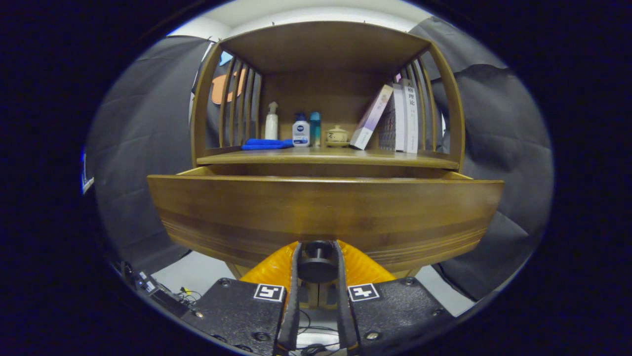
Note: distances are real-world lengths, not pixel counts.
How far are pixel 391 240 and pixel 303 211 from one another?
0.108 metres

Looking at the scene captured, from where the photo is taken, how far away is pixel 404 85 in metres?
0.328

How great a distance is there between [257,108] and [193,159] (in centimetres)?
37.7

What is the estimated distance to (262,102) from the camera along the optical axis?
53.2cm

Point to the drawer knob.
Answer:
(317, 264)

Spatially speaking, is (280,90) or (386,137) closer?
(386,137)

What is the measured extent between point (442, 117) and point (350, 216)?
104.1 cm

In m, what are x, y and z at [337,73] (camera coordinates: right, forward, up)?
(0.066, 0.476, 0.474)

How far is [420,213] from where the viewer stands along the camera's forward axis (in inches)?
5.85

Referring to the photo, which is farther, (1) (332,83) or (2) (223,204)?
(1) (332,83)

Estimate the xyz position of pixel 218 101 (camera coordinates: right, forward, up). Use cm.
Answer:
(-66.6, 75.2, 59.1)

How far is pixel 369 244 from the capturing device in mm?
160

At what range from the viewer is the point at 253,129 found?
1.738 feet

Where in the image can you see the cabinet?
(326, 44)

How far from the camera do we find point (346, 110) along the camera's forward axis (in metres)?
0.526

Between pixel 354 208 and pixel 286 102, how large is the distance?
0.556m

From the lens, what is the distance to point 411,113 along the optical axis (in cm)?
34.8

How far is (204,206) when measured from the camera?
0.155 metres

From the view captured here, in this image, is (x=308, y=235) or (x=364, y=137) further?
(x=364, y=137)
